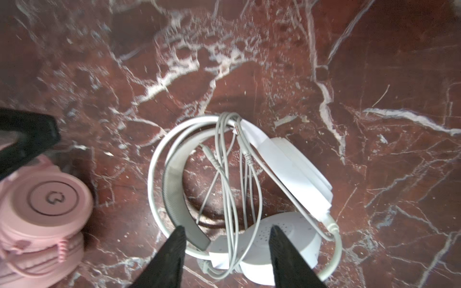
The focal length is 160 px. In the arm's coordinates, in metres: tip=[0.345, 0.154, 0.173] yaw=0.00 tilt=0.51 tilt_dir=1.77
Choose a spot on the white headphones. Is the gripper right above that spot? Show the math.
White headphones: pixel (239, 252)
Spot straight below the gripper: (235, 179)
Offset right in the picture ≈ 0.007 m
Offset up in the picture ≈ -0.062 m
Picture right, in the arm's axes = (cos(yaw), sin(yaw)) = (cos(0.00), sin(0.00)) = (1.000, 0.000)
Picture up, in the arm's axes = (-sin(yaw), cos(yaw)) = (0.000, 1.000)
Move = offset right · picture right + offset up · picture up = 0.007 · (1.000, 0.000) + (-0.062) · (0.000, 1.000) = (0.007, -0.062) m
Target = tip + move = (0.345, 0.154) + (0.007, -0.062) = (0.352, 0.092) m
Length of the move = √(0.007² + (-0.062)²) = 0.062 m
Lined up (within 0.02 m)? 0.062 ≥ 0.02, so no
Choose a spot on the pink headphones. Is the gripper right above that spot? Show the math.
Pink headphones: pixel (45, 199)
Spot straight below the gripper: (235, 179)
Offset right in the picture ≈ -0.250 m
Offset up in the picture ≈ -0.017 m
Picture right, in the arm's axes = (cos(yaw), sin(yaw)) = (cos(0.00), sin(0.00)) = (1.000, 0.000)
Picture up, in the arm's axes = (-sin(yaw), cos(yaw)) = (0.000, 1.000)
Move = offset right · picture right + offset up · picture up = -0.250 · (1.000, 0.000) + (-0.017) · (0.000, 1.000) = (-0.250, -0.017) m
Target = tip + move = (0.345, 0.154) + (-0.250, -0.017) = (0.095, 0.137) m
Length of the move = √((-0.250)² + (-0.017)²) = 0.251 m
Lined up (within 0.02 m)? 0.251 ≥ 0.02, so no
